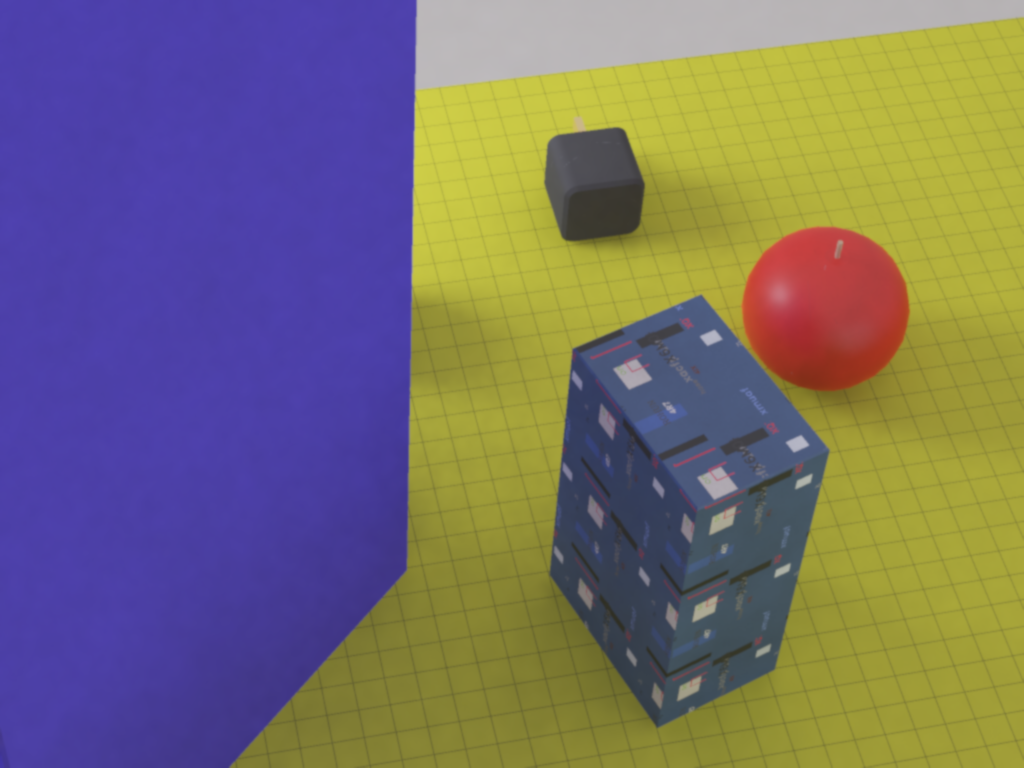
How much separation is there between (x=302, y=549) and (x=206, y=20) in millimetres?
313

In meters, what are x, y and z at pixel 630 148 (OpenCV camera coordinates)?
(0.061, -0.121, 1.183)

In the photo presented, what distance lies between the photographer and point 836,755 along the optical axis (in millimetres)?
1006

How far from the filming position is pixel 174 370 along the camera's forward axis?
0.772 m

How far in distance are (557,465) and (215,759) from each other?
9.05 inches

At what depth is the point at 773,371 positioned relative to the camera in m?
1.119

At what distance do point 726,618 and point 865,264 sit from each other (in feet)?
0.705

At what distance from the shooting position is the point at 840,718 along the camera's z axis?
40.09 inches

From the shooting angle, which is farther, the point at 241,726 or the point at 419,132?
the point at 419,132

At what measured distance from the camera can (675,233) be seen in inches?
47.26

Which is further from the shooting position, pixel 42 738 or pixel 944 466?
pixel 944 466

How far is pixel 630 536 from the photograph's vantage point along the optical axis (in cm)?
95.4

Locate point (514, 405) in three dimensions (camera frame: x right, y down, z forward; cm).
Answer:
(0.1, 1.1, 112.3)

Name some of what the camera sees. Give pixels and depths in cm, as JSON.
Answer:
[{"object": "charger", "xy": [593, 183], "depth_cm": 116.3}]

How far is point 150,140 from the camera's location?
0.688 metres

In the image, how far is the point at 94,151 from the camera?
665mm

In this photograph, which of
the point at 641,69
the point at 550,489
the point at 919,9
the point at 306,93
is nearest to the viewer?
the point at 306,93

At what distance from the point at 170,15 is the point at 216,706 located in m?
0.369
